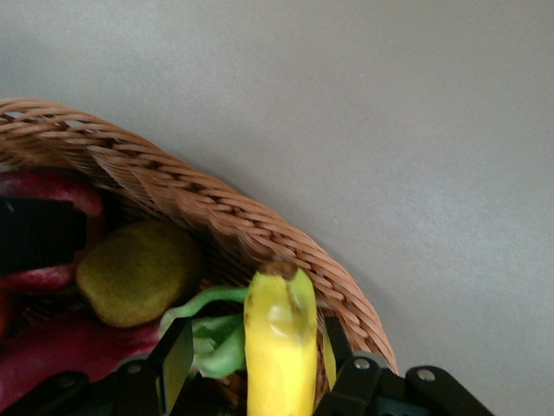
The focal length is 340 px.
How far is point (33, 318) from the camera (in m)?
0.234
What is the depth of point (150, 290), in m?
0.182
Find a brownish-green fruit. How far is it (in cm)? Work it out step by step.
Pixel: (139, 273)
Edge pixels: (114, 231), (166, 309)
Apparent size = √((166 - 114)² + (309 - 231)²) = 94 px
True size ≈ 5.5 cm
Distance from the camera = focal length · true size / apparent size = 340 · 5.5 / 94 = 19.9 cm
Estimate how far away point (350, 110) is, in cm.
22.4
